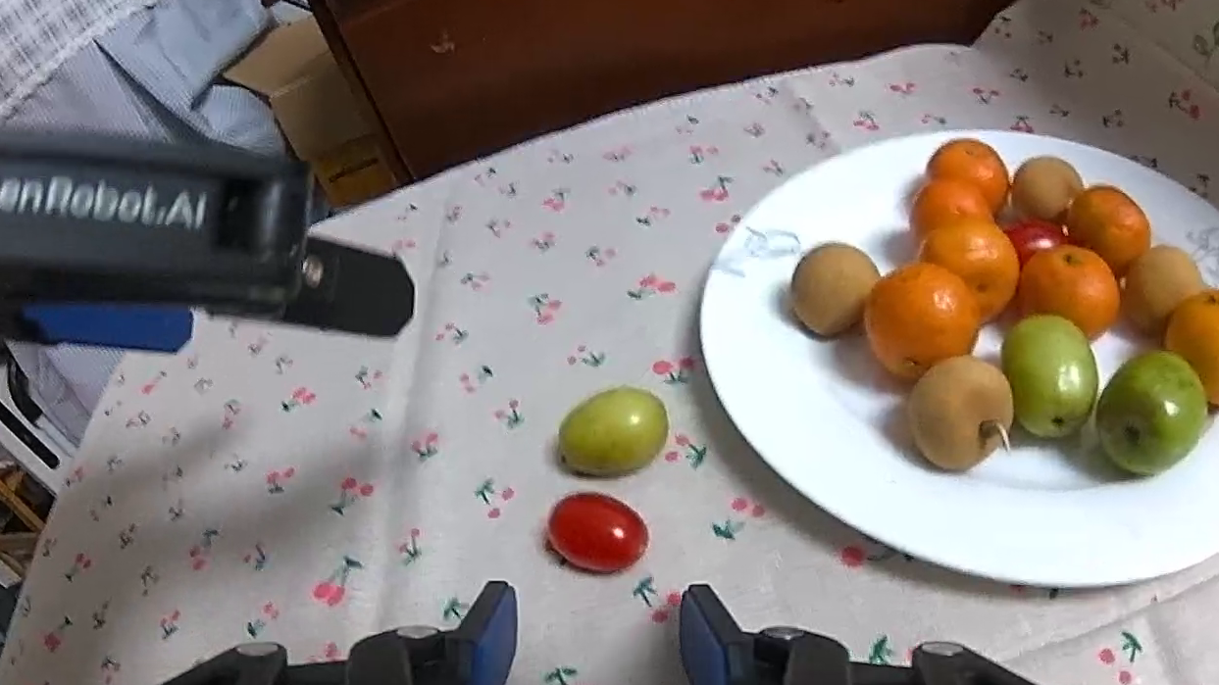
Input: If the small red oval tomato seen at [593, 532] slid steadily leftward across the picture while the tan fruit seen at [1166, 275] stayed put, would their side-to-side gap shrink at first? Format: JSON
Output: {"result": "no"}
Input: If y grows downward from the top of the photo, does the small red oval tomato seen at [593, 532] have a smaller y than the tan fruit seen at [1166, 275]? Format: JSON
Output: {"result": "no"}
Input: Say the tan fruit seen at [1166, 275] is blown rightward. Does it drift toward the middle or the edge of the image? Format: JSON
Output: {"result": "the edge"}
Input: Viewed in portrait after a clockwise quarter-turn, does the white round plate seen at [1045, 514] lie toward the top or bottom? Format: JSON
Output: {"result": "bottom"}
